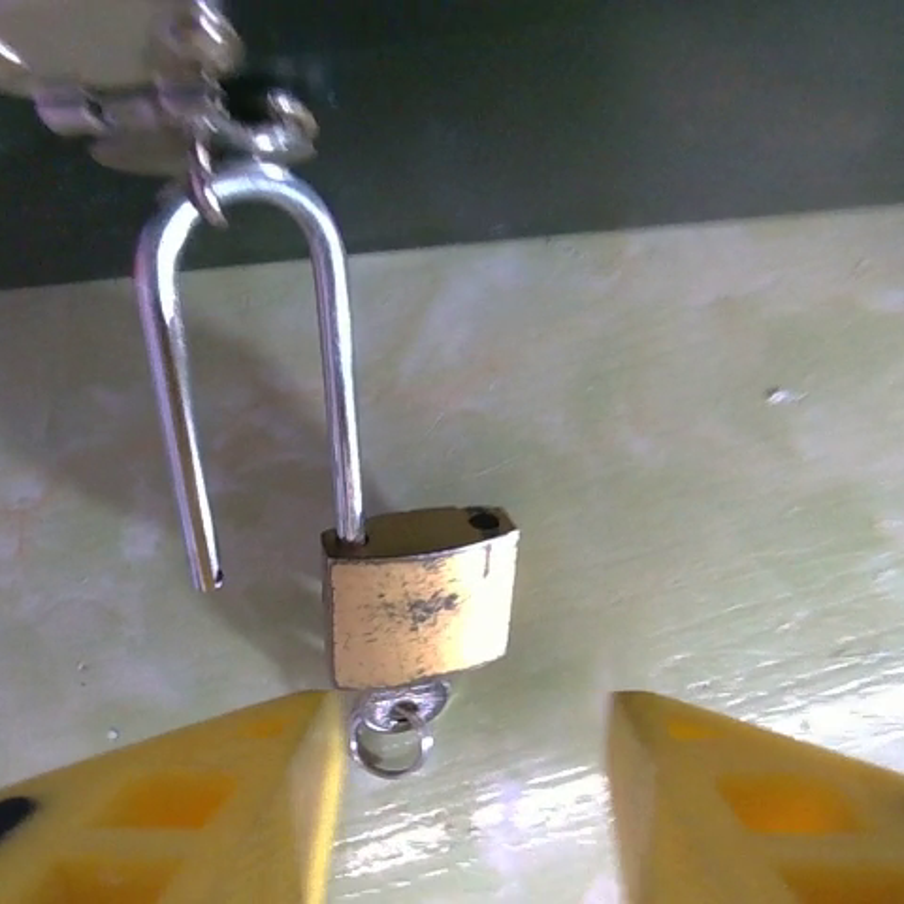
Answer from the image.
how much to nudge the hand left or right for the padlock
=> Left: 0.8 cm.
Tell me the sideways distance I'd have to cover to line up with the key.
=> Left: 1.4 cm.
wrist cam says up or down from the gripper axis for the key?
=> Down.
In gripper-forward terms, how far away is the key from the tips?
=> 2.5 cm.
